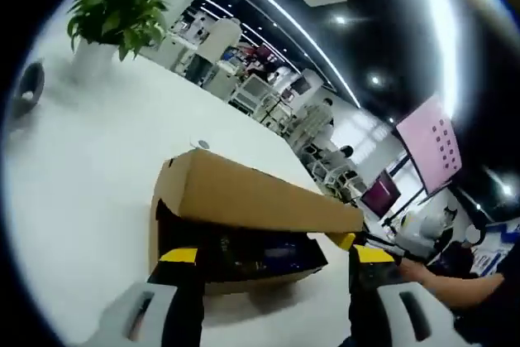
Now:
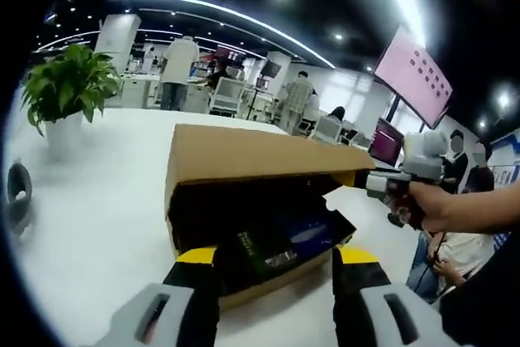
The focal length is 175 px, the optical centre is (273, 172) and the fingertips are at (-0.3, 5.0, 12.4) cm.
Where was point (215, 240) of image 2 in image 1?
[197, 237]
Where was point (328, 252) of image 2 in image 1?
[295, 275]
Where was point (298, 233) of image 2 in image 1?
[273, 247]
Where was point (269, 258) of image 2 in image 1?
[240, 262]
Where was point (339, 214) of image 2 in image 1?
[316, 244]
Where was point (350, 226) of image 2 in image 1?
[323, 259]
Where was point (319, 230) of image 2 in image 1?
[293, 252]
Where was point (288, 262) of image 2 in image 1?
[255, 272]
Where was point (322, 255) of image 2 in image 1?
[289, 277]
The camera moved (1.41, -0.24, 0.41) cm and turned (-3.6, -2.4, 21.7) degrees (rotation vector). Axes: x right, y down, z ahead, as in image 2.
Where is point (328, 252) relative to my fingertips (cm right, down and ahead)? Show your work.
In image 1: (295, 275)
Lens distortion: too large to triangulate
Depth by eye ≈ 24.0 cm
Right of the camera ≈ 8.5 cm
Down from the camera ≈ 12.3 cm
From the fingertips = (right, down, depth) − fingertips = (8.5, 12.3, 24.0) − (-0.3, 5.0, 12.4) = (8.8, 7.3, 11.6) cm
If I closed now, would that point be between the fingertips? no
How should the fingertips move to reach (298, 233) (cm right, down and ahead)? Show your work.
In image 1: (273, 247)
Lens distortion: small
Corrected for the turn = (273, 247) rotated by (3.6, 2.4, -21.7) degrees = (305, 228)
Shift in x = 305 − 298 = 7 px, too small to triangulate
Depth by eye ≈ 28.0 cm
Right of the camera ≈ 4.1 cm
Down from the camera ≈ 10.2 cm
From the fingertips = (right, down, depth) − fingertips = (4.1, 10.2, 28.0) − (-0.3, 5.0, 12.4) = (4.4, 5.2, 15.6) cm
If I closed now, would that point be between the fingertips? no
